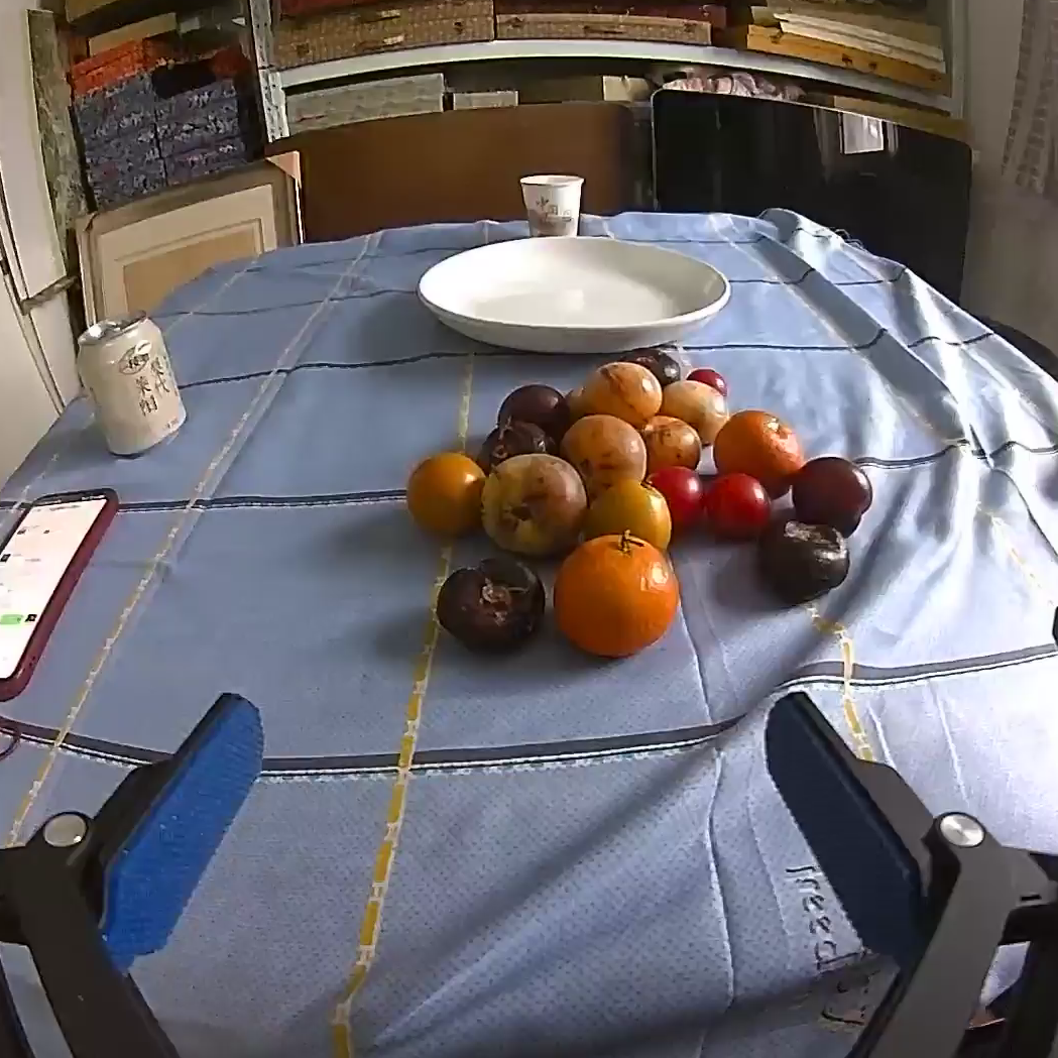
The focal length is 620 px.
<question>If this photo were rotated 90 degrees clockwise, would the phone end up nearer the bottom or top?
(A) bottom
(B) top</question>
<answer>(B)</answer>
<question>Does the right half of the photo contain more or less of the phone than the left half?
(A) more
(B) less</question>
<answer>(B)</answer>
